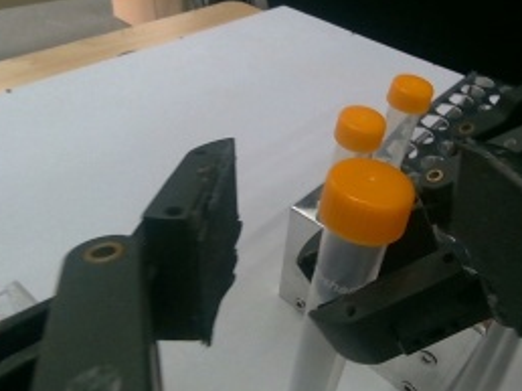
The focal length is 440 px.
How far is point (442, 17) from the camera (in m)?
1.11
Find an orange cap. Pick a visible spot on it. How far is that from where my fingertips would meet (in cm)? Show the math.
Where the fingertips would meet: pixel (340, 173), depth ≈ 11.2 cm
Orange cap: pixel (369, 191), depth ≈ 10.1 cm
Ahead = object depth - fingertip depth = 10.1 - 11.2 = -1.1 cm
Right of the fingertips ≈ 0.6 cm
Down from the fingertips ≈ 0.4 cm
Straight-line distance = sqrt(ahead^2 + right^2 + down^2) = sqrt((-1.1)^2 + 0.6^2 + 0.4^2) = 1.3 cm
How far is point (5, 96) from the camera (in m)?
0.39
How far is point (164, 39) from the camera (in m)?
0.56
